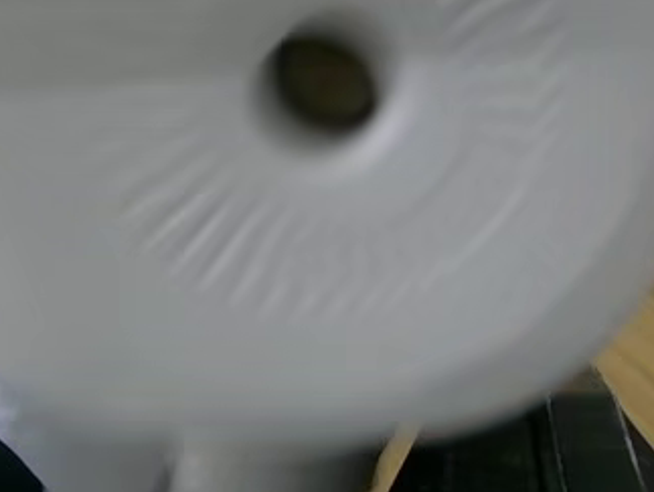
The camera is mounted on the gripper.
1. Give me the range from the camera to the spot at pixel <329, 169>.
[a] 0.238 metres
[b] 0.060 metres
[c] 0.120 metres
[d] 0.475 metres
b
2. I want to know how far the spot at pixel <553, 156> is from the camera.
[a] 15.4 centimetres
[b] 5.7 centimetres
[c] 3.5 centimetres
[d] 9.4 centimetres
b
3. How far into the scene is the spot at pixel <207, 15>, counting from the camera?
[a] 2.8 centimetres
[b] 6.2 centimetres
b
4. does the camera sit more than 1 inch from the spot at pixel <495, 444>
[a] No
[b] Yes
b
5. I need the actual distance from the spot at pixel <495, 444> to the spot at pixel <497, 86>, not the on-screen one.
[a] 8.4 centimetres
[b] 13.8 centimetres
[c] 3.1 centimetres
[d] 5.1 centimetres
c
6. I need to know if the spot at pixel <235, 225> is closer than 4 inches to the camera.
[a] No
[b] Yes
b
